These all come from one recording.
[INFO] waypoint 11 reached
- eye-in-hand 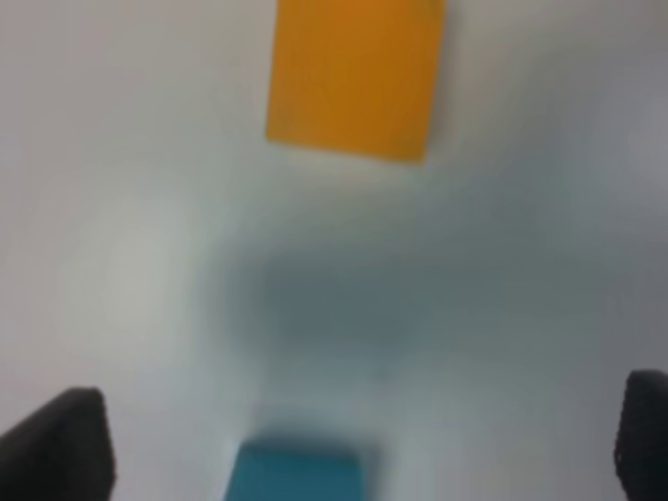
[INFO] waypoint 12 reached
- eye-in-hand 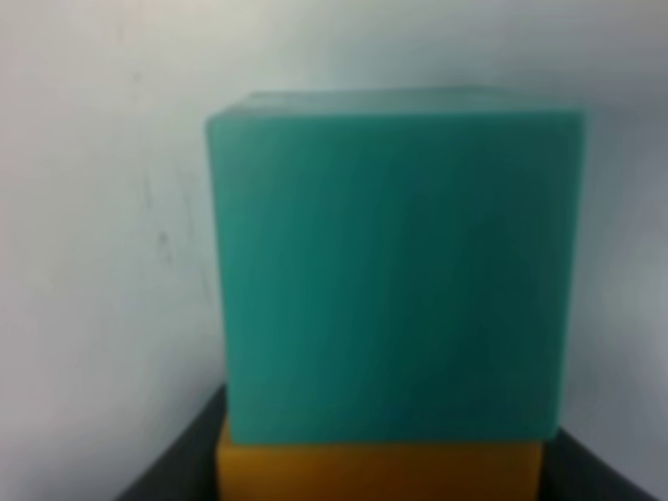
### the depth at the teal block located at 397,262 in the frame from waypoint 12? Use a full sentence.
The teal block located at 397,262 in the frame from waypoint 12 lies at roughly 8.2 cm from the camera.

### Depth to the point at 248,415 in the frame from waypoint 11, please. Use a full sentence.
Looking through the camera, the point at 248,415 in the frame from waypoint 11 is about 21.3 cm away.

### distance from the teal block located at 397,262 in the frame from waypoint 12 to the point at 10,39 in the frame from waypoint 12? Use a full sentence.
The Euclidean distance from the teal block located at 397,262 in the frame from waypoint 12 to the point at 10,39 in the frame from waypoint 12 measures 8.8 cm.

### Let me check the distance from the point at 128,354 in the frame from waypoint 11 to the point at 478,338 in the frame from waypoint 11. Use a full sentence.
The point at 128,354 in the frame from waypoint 11 and the point at 478,338 in the frame from waypoint 11 sit about 11.6 cm from each other.

